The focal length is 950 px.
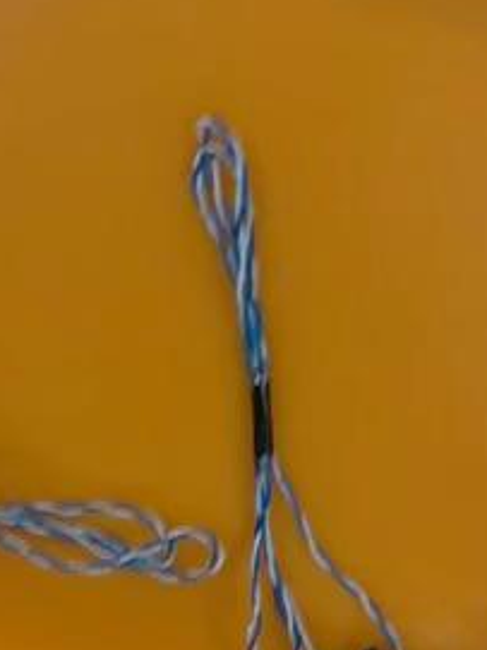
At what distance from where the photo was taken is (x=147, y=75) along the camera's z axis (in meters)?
0.22

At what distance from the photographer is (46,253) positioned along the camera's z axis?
22.2cm

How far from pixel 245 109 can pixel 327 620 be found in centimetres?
12.9

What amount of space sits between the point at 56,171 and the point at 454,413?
0.11 meters

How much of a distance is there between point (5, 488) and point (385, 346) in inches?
3.89

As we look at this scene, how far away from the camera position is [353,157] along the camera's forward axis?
0.22 metres

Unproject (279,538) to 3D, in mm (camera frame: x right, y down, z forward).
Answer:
(9, 54, 236)

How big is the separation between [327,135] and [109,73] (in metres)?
0.05

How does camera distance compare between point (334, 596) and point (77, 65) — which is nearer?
point (77, 65)

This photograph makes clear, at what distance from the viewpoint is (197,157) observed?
0.717 ft

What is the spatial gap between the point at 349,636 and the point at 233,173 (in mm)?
122

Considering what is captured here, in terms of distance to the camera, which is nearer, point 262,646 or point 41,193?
point 41,193

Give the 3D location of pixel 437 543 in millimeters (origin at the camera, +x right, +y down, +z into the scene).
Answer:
(50, 56, 238)

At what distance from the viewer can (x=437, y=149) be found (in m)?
0.22

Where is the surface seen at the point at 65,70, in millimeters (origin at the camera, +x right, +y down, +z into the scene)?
(-39, -55, 216)

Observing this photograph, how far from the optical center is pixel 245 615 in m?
0.24

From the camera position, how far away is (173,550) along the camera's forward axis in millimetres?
235

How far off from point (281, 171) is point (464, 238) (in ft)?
0.15

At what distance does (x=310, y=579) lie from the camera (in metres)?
0.24

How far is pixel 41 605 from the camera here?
0.781 feet
